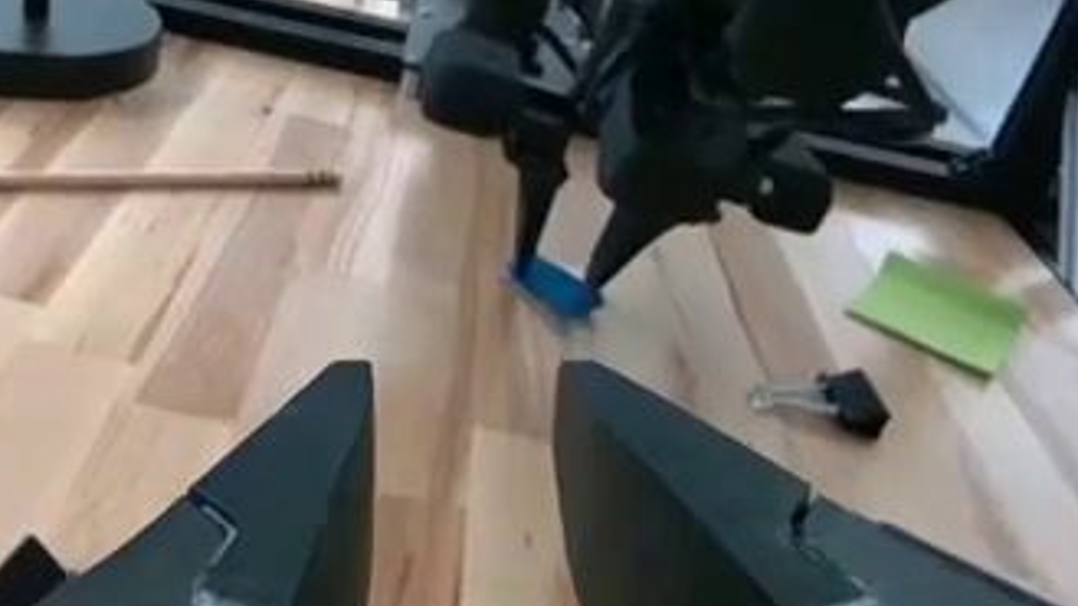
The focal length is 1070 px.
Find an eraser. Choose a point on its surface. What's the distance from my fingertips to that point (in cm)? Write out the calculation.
Where the fingertips would meet: pixel (485, 417), depth ≈ 11.0 cm
Eraser: pixel (555, 289), depth ≈ 51.3 cm
Forward = object depth − fingertip depth = 51.3 − 11.0 = 40.3 cm
Right of the fingertips ≈ 7.1 cm
Down from the fingertips ≈ 0.9 cm
Straight-line distance = √(forward² + right² + down²) = √(40.3² + 7.1² + 0.9²) = 40.9 cm
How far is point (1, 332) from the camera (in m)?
0.416
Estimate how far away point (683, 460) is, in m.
0.080
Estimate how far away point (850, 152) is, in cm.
72.7
